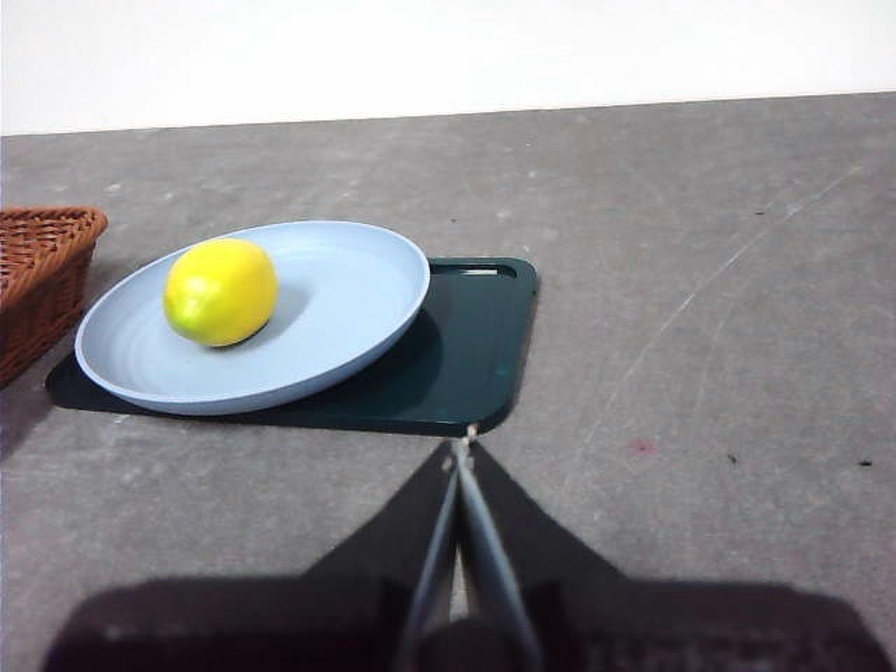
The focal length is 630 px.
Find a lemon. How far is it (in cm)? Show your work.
Location: (219, 289)
Endpoints: (219, 238), (219, 347)
Span in pixels = 347 - 238 = 109 px
Physical span ~ 6.3 cm
Distance from the camera = focal length * physical span / span in pixels = 630 * 6.3 / 109 = 36.4 cm
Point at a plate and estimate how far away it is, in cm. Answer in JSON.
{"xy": [350, 301], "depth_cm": 38.9}
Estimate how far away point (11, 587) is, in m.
0.26
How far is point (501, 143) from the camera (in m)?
0.63
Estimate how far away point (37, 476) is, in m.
0.31
